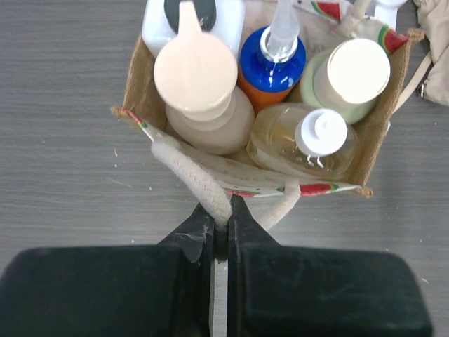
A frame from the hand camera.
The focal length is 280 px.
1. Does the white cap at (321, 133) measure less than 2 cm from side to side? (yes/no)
no
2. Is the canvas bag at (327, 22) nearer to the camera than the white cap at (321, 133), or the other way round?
white cap
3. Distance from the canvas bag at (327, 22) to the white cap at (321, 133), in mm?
126
